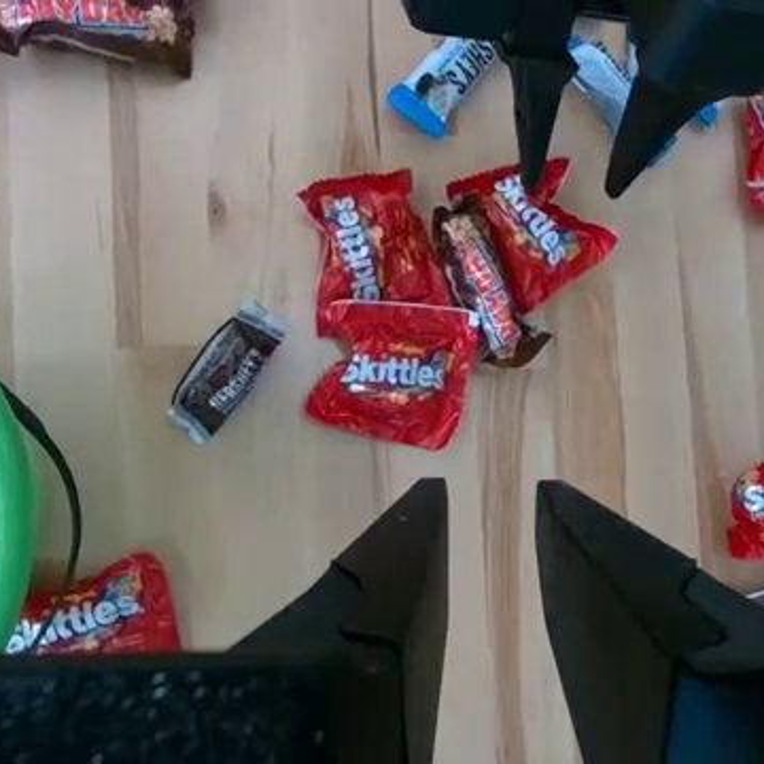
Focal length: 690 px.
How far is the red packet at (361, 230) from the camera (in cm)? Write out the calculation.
Real span ≈ 6.2 cm
Opposite edges: (349, 178), (379, 299)
Apparent span = √((379 − 349)² + (299 − 178)²) = 125 px
Distance from the camera = focal length × real span / apparent span = 690 × 6.2 / 125 = 34.2 cm
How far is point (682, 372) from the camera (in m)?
0.399
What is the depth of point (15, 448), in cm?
19.3
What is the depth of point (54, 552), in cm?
31.0
